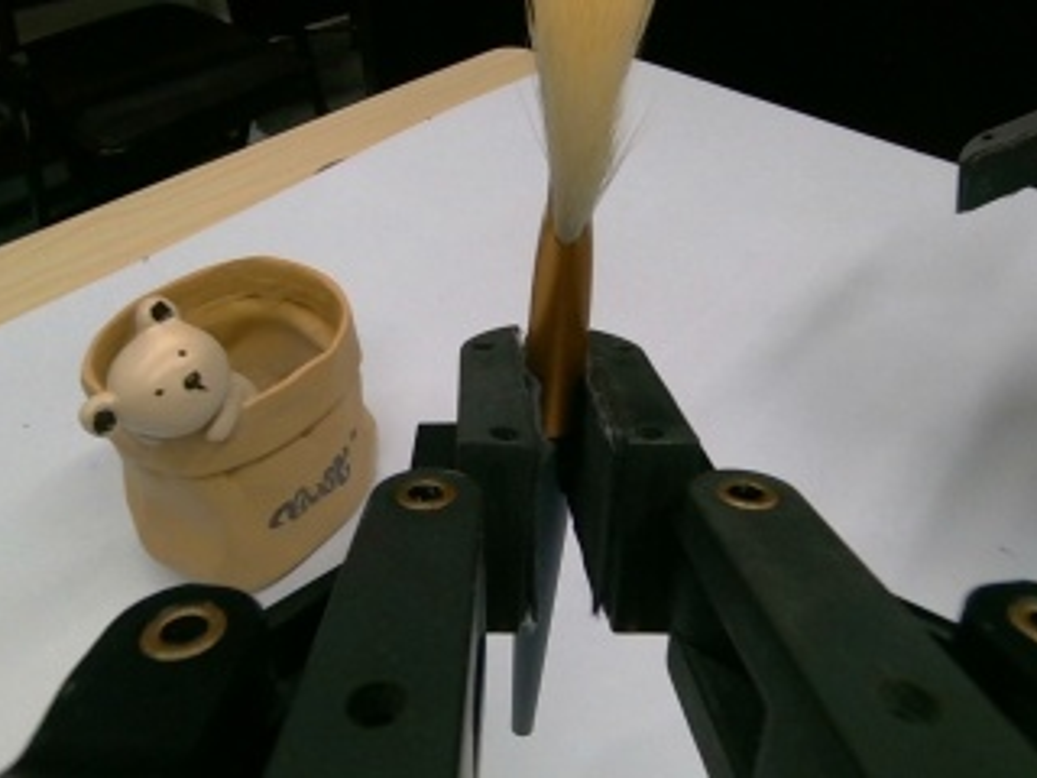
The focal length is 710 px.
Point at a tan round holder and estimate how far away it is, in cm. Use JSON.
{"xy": [238, 504], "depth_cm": 19.9}
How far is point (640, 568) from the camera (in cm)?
8.5
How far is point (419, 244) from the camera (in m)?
0.369
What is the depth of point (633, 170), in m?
0.430
